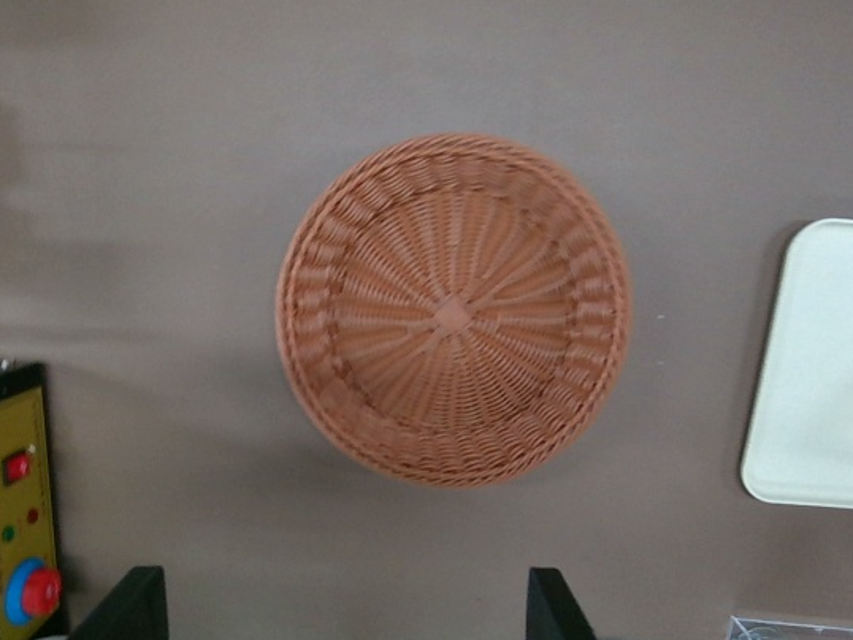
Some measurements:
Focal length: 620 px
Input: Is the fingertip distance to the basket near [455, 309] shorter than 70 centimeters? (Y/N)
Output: Y
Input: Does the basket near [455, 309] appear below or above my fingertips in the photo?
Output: above
